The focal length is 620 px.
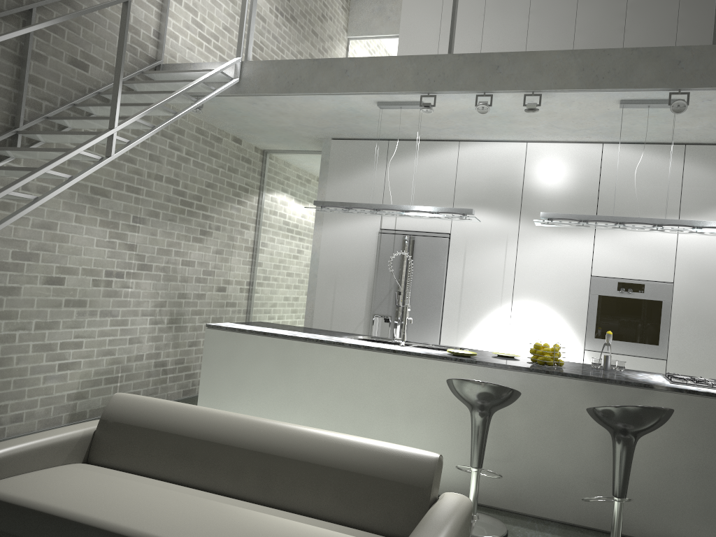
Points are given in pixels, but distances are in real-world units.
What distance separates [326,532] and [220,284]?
16.3ft

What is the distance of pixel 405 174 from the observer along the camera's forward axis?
21.4 ft

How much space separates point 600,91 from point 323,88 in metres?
2.20

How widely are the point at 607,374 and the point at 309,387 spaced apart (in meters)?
2.13

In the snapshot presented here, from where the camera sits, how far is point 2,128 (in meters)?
4.39

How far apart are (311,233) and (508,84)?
11.4 ft

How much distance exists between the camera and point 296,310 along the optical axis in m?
7.57

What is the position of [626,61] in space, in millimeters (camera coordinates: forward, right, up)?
(4437, 1924, 1484)

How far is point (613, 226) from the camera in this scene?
4589 millimetres

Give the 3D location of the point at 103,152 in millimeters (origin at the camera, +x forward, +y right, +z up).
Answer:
(5307, -2181, 996)

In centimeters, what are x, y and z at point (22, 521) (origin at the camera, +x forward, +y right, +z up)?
(249, -134, -101)

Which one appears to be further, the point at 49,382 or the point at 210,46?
the point at 210,46

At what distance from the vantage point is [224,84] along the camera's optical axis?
5.37 metres

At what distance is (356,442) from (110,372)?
3.57m

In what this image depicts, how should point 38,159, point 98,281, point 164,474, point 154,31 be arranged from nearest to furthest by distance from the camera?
point 164,474
point 38,159
point 98,281
point 154,31

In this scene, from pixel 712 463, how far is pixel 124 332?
4.79 metres

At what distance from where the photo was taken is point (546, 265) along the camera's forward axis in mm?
5984

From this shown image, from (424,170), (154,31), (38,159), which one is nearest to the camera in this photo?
(38,159)

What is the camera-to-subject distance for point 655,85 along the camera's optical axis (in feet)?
14.3

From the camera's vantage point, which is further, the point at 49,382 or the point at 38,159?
the point at 49,382

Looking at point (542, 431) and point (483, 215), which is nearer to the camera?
point (542, 431)

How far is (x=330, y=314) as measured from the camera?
22.0ft

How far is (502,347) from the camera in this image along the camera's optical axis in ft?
19.9
